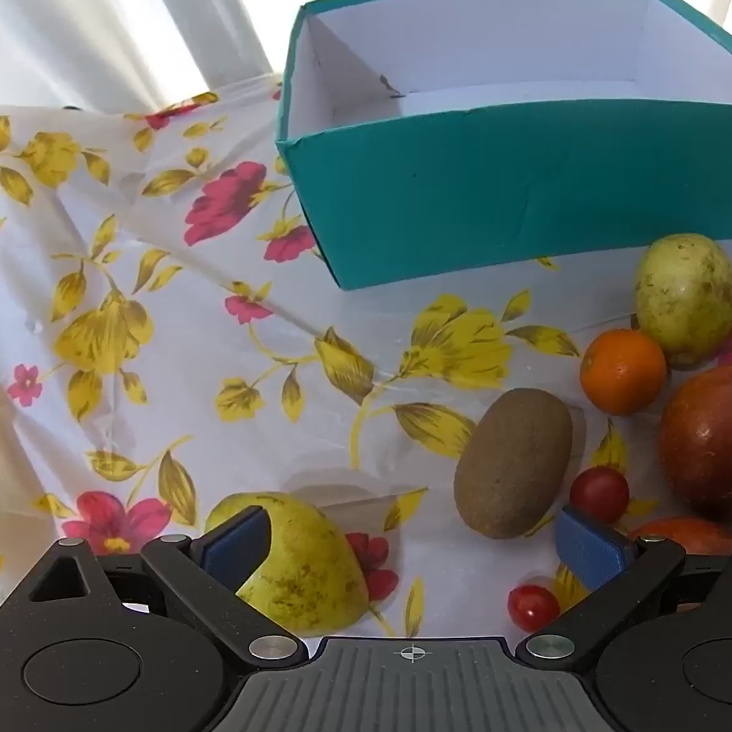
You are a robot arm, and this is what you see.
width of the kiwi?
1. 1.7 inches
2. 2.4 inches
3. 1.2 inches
1
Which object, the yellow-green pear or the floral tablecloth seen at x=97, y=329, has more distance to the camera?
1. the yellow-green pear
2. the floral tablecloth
2
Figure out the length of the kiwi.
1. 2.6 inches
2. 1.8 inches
1
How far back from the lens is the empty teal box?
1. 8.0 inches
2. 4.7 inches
1
